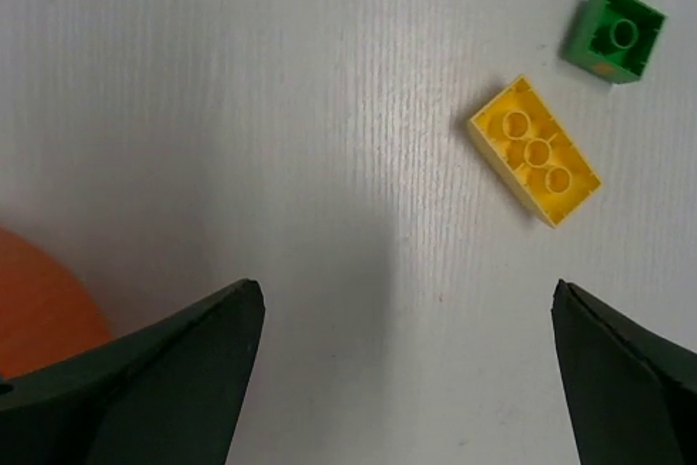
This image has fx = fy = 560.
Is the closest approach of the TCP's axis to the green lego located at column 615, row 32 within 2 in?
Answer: No.
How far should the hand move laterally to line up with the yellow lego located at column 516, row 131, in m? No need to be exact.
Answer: 0.04 m right.
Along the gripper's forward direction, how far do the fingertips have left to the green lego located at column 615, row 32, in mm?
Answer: 153 mm.
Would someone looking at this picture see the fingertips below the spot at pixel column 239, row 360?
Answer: No.
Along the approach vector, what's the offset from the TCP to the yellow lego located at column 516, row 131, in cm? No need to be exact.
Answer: 11 cm.
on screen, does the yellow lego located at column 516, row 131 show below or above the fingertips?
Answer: Above.
